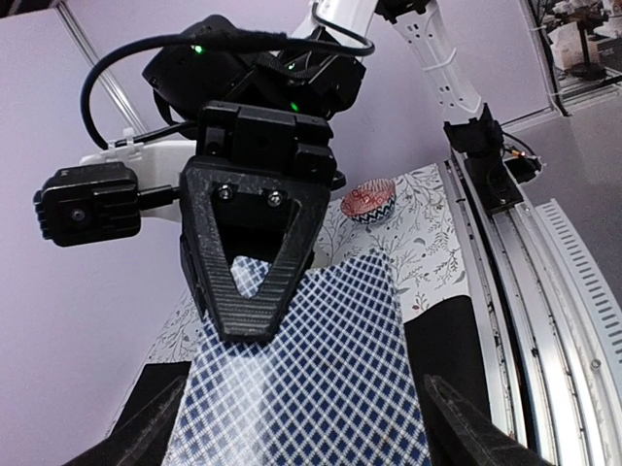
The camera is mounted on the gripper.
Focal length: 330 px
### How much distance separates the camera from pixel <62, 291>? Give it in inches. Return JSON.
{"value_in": 22.2}

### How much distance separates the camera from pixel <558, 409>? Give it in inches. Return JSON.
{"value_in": 8.7}

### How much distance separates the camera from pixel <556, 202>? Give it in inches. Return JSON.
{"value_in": 16.3}

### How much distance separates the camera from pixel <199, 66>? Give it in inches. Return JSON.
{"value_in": 7.2}

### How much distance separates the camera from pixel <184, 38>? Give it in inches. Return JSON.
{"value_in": 6.6}

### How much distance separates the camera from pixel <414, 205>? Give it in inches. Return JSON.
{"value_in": 24.5}

